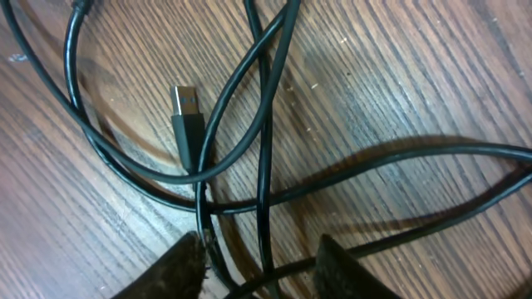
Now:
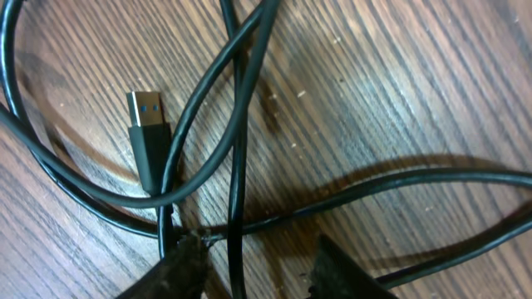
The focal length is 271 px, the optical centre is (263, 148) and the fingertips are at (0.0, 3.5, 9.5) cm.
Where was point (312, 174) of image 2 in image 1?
[325, 153]
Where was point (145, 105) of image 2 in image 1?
[185, 97]
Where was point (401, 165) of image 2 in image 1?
[400, 144]
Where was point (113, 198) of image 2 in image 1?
[157, 176]
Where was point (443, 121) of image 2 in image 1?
[435, 106]
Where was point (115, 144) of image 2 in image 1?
[156, 132]
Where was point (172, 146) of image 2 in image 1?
[207, 131]
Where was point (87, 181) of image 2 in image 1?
[134, 162]
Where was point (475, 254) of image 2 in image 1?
[464, 218]
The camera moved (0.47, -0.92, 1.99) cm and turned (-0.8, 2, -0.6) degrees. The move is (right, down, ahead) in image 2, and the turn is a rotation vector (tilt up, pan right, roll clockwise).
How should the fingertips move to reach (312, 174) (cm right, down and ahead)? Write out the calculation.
Match in image 1: (325, 153)
Lens distortion: small
With the camera's turn undone = (325, 153) rotated by (0.8, -2, 0.6) degrees = (315, 150)
Parallax in y = 150 − 174 = -24 px
Pixels from centre = 150 − 148 = 2 px
Depth = (focal length × move down − pixels from centre × move ahead) ÷ parallax = (271 × (-0.92) − 2 × 1.99) ÷ (-24) = (-249.32 − 3.98) ÷ (-24) = -253.3 ÷ (-24) = 10.6 cm
Right of the camera = (x − centre x) × depth ÷ focal length = (312 − 263) × 10.6 ÷ 271 = 1.9 cm
Down from the camera = (y − centre y) × depth ÷ focal length = (174 − 148) × 10.6 ÷ 271 = 1.0 cm
Offset = (right, down, depth) − fingertips = (1.9, 1.0, 10.6) − (0.0, 3.5, 9.5) = (1.9, -2.5, 1.1) cm
Between the fingers? no
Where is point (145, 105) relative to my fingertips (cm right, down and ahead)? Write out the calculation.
Match in image 1: (185, 97)
Lens distortion: small
With the camera's turn undone = (185, 97) rotated by (0.8, -2, 0.6) degrees = (175, 92)
Parallax in x = 175 − 145 = 30 px
Pixels from centre = 175 − 263 = -88 px
Depth = (focal length × move right − pixels from centre × move ahead) ÷ parallax = (271 × 0.47 − (-88) × 1.99) ÷ 30 = (127.37 − (-175.12)) ÷ 30 = 302.49 ÷ 30 = 10.1 cm
Right of the camera = (x − centre x) × depth ÷ focal length = (145 − 263) × 10.1 ÷ 271 = -4.4 cm
Down from the camera = (y − centre y) × depth ÷ focal length = (105 − 148) × 10.1 ÷ 271 = -1.6 cm
Offset = (right, down, depth) − fingertips = (-4.4, -1.6, 10.1) − (0.0, 3.5, 9.5) = (-4.4, -5.1, 0.6) cm
Between the fingers? no
